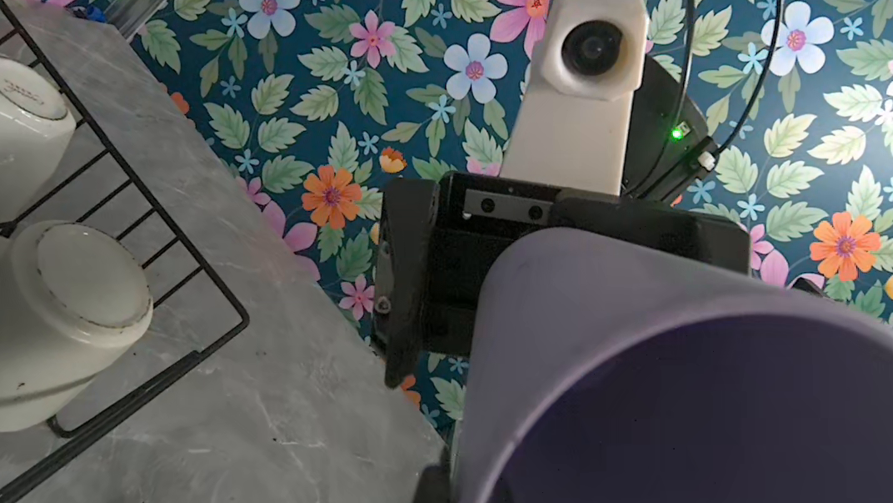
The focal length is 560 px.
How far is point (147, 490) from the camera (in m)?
0.385
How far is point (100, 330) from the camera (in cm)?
30.2
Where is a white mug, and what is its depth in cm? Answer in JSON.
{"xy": [13, 343], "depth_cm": 28.4}
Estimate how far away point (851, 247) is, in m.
0.753
